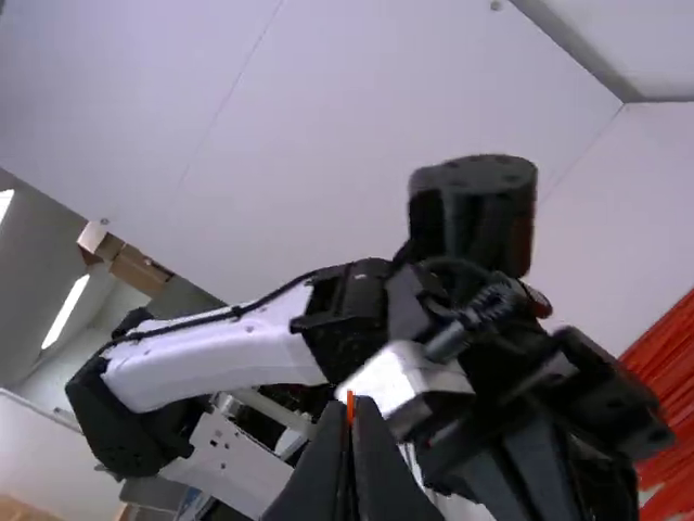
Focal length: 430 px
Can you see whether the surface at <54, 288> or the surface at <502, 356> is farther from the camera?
The surface at <54, 288> is further away.
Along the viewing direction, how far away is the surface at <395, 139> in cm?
Maybe 79.2 centimetres.
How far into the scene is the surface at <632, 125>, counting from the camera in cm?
Around 72.4 centimetres.
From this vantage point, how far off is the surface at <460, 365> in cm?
It's about 18.7 centimetres away.
